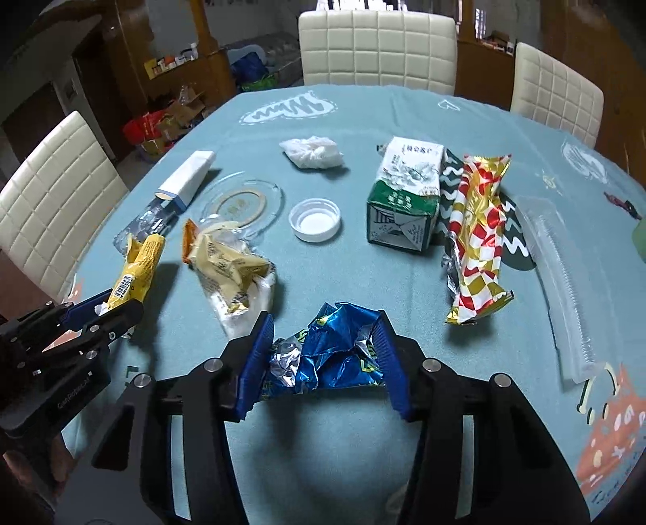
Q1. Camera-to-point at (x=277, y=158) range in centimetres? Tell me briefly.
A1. Maybe 27.2 cm.

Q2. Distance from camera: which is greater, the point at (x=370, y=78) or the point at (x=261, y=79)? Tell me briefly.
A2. The point at (x=261, y=79), it's more distant.

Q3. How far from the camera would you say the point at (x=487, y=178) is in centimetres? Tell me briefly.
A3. Depth: 19.9 cm.

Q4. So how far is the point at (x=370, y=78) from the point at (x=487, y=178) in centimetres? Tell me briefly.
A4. Looks like 48.2 cm.

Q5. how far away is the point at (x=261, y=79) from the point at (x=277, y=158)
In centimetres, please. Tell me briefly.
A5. Best guess: 250.5 cm.

